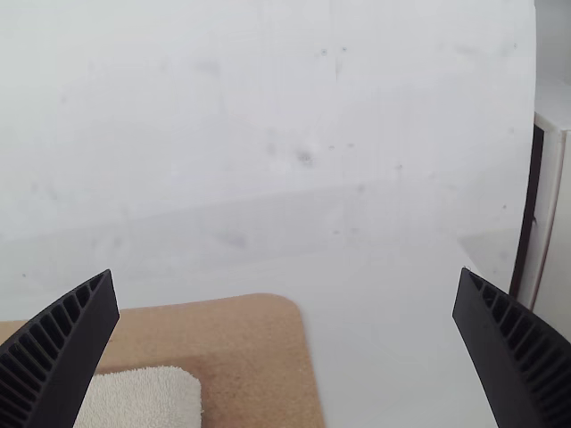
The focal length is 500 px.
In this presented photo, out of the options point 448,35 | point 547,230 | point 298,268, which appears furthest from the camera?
point 547,230

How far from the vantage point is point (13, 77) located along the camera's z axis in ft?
2.030

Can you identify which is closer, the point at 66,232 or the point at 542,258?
the point at 66,232

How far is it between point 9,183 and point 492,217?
890mm

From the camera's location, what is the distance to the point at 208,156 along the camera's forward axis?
744 millimetres

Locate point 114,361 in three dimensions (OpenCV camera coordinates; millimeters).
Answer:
(-155, 120, 391)

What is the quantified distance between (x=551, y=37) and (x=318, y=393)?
1.220 meters

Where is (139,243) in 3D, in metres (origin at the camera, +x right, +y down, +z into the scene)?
(-0.261, 0.032, 0.811)

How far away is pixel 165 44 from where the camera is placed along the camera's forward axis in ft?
2.111

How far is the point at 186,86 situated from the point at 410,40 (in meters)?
0.344

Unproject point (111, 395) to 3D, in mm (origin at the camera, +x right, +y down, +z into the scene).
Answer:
(-148, 140, 356)

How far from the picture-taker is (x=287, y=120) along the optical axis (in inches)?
28.70

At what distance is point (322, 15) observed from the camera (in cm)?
65.1

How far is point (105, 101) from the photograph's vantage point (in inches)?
26.50

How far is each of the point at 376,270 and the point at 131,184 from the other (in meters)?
0.450

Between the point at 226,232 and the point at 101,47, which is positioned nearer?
the point at 101,47

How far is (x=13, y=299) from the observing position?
0.492 meters

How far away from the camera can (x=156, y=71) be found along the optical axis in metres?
0.663

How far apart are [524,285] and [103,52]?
40.12 inches

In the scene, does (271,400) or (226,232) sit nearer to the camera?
(271,400)

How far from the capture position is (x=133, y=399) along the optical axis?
35.1 centimetres

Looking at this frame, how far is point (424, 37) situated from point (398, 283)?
1.403ft

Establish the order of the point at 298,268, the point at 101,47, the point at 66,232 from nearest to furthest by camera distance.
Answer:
1. the point at 298,268
2. the point at 101,47
3. the point at 66,232
